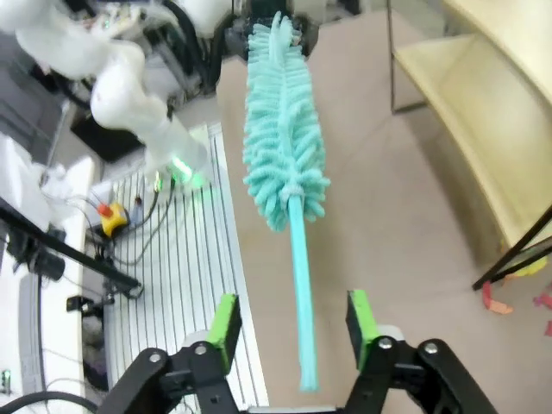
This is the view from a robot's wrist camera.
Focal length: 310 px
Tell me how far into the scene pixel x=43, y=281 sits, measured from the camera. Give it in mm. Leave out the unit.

770

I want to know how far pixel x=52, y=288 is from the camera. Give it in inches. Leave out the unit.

29.3

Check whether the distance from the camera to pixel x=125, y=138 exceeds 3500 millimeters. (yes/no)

No.

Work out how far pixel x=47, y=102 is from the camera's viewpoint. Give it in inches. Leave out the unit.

113.2

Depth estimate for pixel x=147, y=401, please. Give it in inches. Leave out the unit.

3.3

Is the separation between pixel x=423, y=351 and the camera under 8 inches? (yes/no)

Yes.

